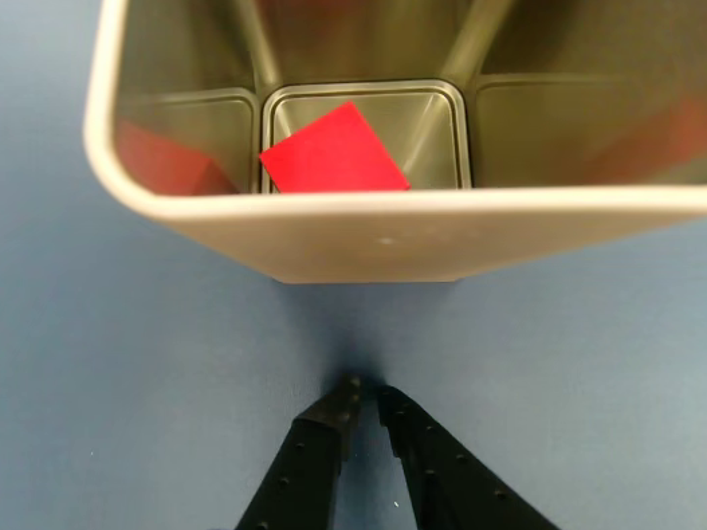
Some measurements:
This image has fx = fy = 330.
> Tell me the distance between the surface at (137, 459) and the surface at (75, 400). Give it in centimeters.
Roughly 4.5 cm
> What's the distance from my viewpoint to the surface at (75, 400) in centimeters?
Roughly 15.6 cm
> what depth is the surface at (454, 392) at
Give it in centimeters.
Roughly 17.3 cm
> The surface at (443, 338) — depth in centimeters?
Roughly 17.3 cm
> What's the camera's distance to the surface at (71, 87) in centimeters?
Roughly 16.6 cm
> Can you measure the surface at (443, 338) to the surface at (454, 392) in centimeters?
Roughly 2.7 cm
> Where along the depth axis is the surface at (244, 348), counting from the camera in centimeters?
Roughly 16.4 cm
